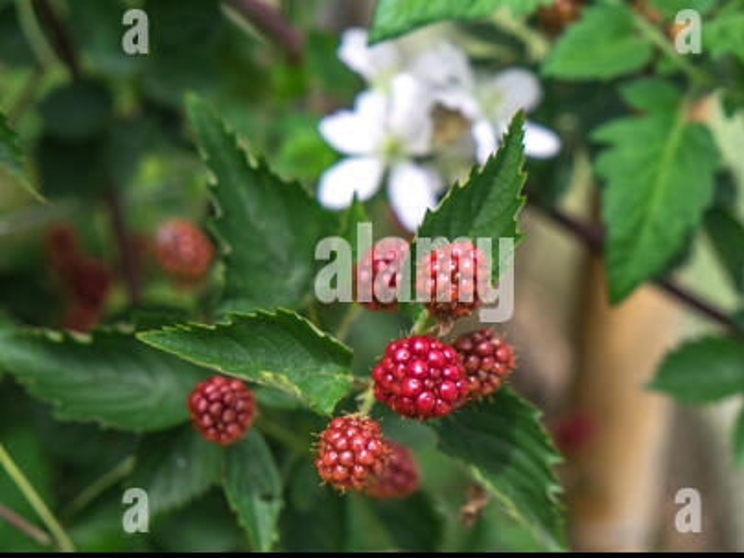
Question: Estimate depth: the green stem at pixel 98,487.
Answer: 292 mm

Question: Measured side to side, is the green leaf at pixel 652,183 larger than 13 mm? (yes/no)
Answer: Yes

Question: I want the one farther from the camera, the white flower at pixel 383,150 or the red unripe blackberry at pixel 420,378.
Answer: The white flower

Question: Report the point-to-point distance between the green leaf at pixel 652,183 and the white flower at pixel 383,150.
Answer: 68 mm

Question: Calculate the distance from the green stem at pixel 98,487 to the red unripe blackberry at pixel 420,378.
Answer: 109 mm

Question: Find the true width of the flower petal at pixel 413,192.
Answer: 12 mm

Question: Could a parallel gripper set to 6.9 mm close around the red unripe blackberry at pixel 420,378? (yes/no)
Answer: No

